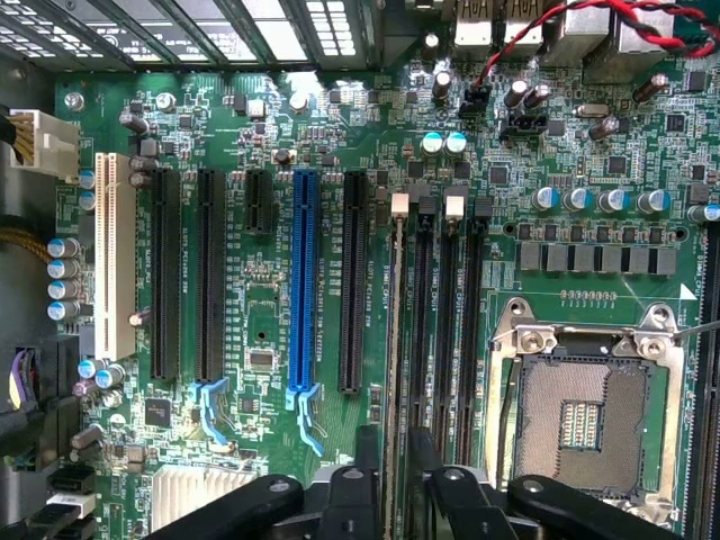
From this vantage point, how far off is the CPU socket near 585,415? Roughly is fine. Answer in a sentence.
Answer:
That's 7 inches.
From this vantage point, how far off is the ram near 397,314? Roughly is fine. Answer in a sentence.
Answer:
That's 7 inches.
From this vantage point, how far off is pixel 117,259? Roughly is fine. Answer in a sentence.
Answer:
That's 7 inches.
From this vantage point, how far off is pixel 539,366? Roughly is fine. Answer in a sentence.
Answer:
That's 7 inches.
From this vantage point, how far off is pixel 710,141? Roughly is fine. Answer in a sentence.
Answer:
That's 7 inches.
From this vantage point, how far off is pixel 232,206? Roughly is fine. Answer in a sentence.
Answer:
That's 7 inches.
